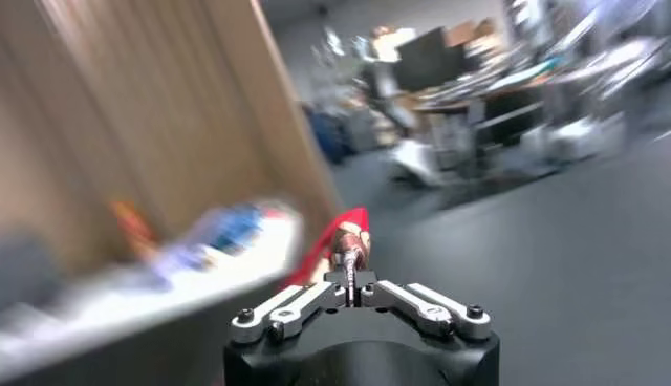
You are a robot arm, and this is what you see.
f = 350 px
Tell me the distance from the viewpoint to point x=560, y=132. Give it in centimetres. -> 250.8 cm
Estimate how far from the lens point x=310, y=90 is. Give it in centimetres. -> 703.8 cm
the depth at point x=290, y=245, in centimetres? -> 84.2 cm
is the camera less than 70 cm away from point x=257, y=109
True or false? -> false
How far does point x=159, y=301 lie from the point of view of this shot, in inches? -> 29.4 in
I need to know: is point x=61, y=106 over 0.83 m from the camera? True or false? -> true
